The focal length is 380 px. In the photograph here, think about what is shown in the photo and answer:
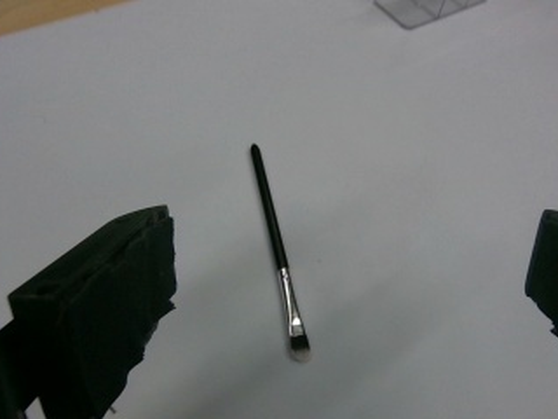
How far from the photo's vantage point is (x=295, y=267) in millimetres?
238

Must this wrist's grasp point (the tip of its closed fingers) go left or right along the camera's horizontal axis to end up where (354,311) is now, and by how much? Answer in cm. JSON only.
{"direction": "right", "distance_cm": 2.5}

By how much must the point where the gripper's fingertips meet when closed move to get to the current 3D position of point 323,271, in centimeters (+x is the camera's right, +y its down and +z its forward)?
(0.8, 3.1, 12.5)

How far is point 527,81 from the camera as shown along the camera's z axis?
0.333 meters

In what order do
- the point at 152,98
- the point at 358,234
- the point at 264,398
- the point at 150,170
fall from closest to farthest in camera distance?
the point at 264,398, the point at 358,234, the point at 150,170, the point at 152,98

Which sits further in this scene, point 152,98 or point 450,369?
point 152,98

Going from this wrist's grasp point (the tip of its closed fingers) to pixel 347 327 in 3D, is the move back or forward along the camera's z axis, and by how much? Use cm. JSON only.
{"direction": "forward", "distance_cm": 10.7}

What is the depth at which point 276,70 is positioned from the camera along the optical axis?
0.336 meters

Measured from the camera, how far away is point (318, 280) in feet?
0.767

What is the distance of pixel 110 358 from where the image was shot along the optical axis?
69 millimetres

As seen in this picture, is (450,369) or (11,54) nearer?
(450,369)

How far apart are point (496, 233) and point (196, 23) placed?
325 mm

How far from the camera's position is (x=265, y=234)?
25.1 centimetres

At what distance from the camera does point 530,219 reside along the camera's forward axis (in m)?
0.256

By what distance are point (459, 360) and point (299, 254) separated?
4.47 inches

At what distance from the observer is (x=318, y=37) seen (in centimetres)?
36.2

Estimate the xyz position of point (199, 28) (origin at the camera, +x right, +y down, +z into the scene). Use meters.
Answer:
(-0.074, -0.171, 0.366)

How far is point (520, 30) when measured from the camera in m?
0.375

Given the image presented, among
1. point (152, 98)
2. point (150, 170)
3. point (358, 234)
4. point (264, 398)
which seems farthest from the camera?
point (152, 98)

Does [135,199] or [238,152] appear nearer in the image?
[135,199]

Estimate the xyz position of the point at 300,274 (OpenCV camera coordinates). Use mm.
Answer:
(14, 41, 236)

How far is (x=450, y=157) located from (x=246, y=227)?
16.7 cm

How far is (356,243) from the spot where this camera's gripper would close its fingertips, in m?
0.139

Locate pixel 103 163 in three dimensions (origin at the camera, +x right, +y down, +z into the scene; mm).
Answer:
(-123, -33, 281)

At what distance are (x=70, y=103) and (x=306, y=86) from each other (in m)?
0.188

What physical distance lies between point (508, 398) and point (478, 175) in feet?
0.511
